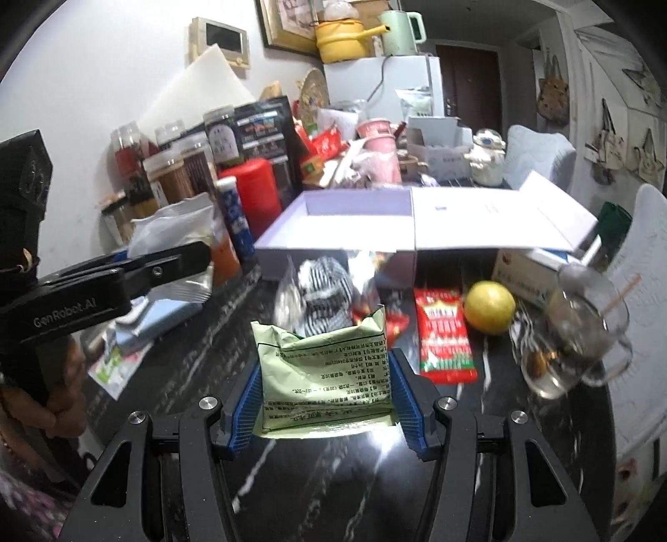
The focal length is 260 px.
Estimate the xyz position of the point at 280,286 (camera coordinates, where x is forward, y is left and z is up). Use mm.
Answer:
(266, 50, -2)

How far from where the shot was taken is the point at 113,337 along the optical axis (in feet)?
0.960

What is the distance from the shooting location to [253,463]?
0.584ft

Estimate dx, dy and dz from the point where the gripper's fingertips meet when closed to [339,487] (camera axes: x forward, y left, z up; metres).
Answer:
(0.028, -0.007, -0.124)

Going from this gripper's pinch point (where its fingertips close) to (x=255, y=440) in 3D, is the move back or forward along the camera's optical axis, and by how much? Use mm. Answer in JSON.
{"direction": "forward", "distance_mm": 67}

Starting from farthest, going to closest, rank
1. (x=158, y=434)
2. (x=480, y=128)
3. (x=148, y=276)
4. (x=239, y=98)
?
(x=480, y=128) → (x=239, y=98) → (x=148, y=276) → (x=158, y=434)

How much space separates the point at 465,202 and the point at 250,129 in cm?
42.7

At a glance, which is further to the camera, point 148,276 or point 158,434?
point 148,276

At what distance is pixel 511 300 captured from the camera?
21.5 centimetres

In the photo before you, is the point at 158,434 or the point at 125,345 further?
the point at 125,345

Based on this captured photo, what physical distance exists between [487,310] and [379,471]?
7.12 inches

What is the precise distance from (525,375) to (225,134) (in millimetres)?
536

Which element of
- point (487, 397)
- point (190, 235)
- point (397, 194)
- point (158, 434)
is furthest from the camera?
point (397, 194)

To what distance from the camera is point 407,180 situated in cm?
59.4

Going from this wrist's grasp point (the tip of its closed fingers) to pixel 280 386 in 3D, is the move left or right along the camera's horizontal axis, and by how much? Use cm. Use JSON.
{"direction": "left", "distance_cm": 2.1}

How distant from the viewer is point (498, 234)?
0.884 feet

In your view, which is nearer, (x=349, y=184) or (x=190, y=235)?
(x=190, y=235)

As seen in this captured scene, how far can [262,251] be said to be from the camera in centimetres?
35.6

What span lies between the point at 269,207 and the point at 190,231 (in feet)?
1.072

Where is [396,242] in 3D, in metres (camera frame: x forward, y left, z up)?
(0.408, -0.112, 0.069)

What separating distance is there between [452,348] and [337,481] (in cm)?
16.6

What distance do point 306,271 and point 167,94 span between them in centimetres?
52.5

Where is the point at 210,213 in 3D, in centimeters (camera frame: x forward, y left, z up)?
(13.4, 6.8, 4.1)

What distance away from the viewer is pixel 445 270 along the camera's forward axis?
0.342 meters

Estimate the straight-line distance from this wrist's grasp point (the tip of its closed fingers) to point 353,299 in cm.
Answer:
12.4

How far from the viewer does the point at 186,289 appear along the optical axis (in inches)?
5.77

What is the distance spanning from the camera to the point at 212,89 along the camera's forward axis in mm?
457
